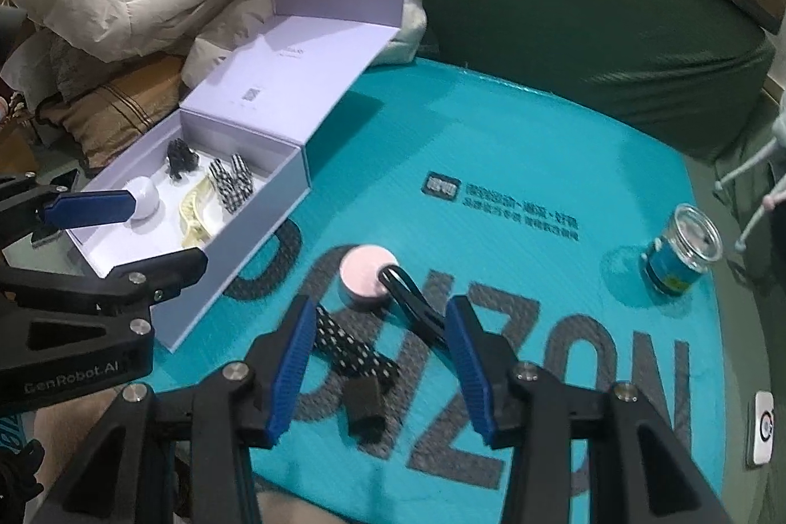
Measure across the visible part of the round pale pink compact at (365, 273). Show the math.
Real size ≈ 5.3 cm
Opposite edges: (358, 303), (373, 245)
Apparent size = √((373 − 358)² + (303 − 245)²) = 60 px
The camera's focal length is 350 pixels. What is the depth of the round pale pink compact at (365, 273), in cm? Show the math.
Depth = focal length × real size ÷ apparent size = 350 × 5.3 ÷ 60 = 30.9 cm
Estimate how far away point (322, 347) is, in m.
0.26
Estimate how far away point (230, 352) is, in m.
0.26
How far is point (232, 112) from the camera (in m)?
0.38
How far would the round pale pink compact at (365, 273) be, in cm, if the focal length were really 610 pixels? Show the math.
Depth = focal length × real size ÷ apparent size = 610 × 5.3 ÷ 60 = 53.9 cm
